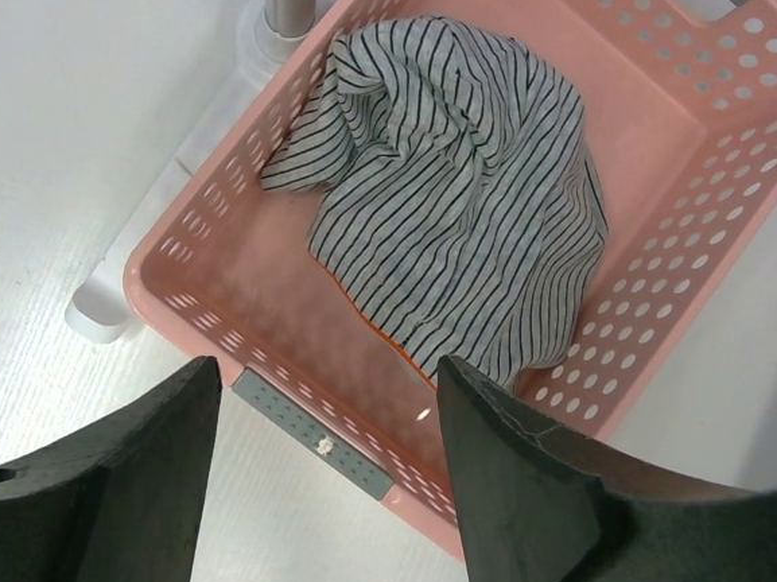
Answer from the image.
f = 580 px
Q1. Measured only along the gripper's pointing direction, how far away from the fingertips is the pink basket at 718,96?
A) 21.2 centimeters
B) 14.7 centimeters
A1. A)

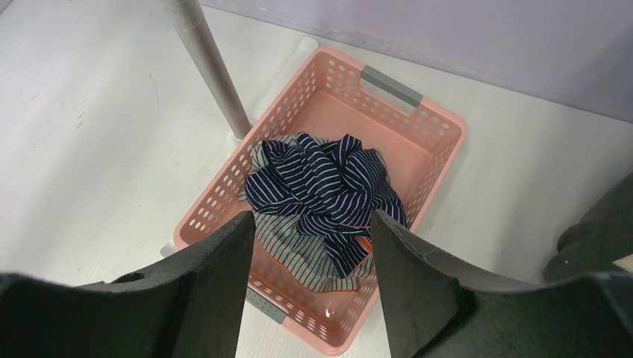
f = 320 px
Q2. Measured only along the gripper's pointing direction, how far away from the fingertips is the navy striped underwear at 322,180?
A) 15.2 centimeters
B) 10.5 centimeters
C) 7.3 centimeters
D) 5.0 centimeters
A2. B)

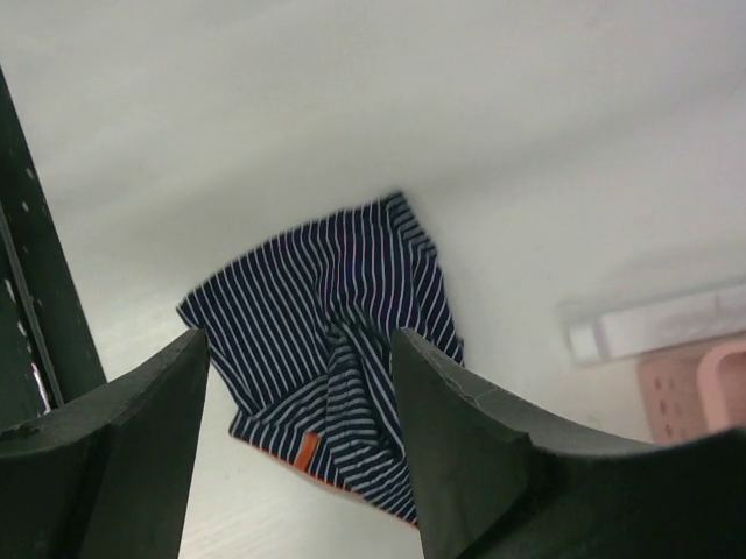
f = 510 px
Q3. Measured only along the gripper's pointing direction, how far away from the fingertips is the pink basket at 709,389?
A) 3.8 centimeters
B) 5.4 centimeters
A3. A)

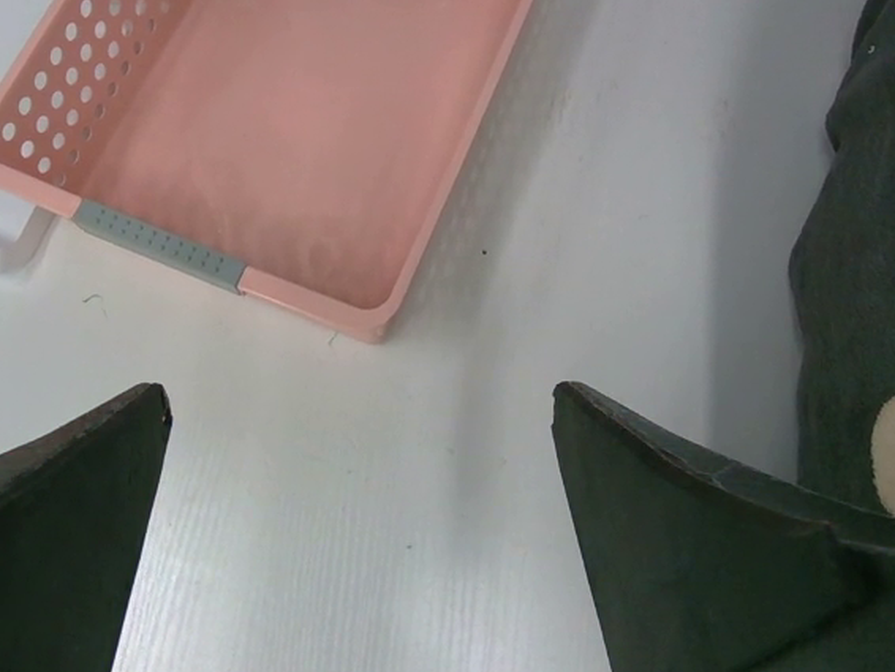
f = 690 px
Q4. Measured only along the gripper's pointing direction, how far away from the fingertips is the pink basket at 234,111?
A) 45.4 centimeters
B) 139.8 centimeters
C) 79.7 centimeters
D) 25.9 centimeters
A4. D)

